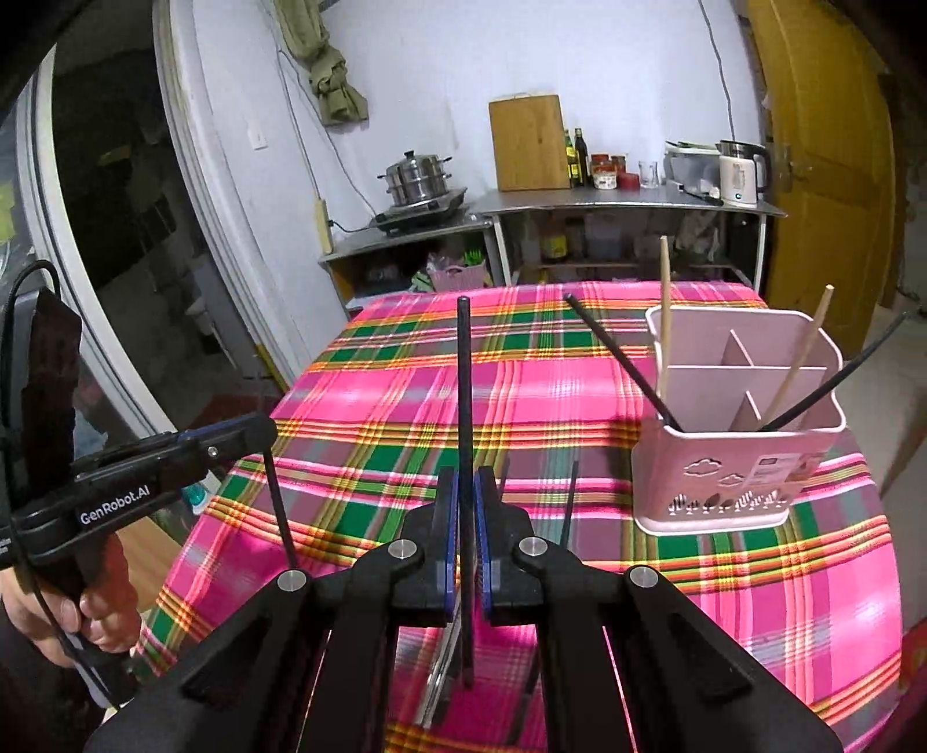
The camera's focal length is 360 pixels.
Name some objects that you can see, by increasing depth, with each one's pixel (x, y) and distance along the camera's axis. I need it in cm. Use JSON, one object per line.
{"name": "pink plastic basket", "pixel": [712, 406], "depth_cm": 20.2}
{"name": "clear drinking glass", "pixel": [649, 171], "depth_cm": 114.0}
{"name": "glass jar", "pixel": [603, 172], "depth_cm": 119.3}
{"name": "dark glass bottle", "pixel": [581, 149], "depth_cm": 119.8}
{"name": "wooden cutting board", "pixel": [527, 131], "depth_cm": 121.0}
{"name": "stainless steel pot", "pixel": [415, 179], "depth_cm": 121.7}
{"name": "pink plastic basket", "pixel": [453, 278], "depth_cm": 130.3}

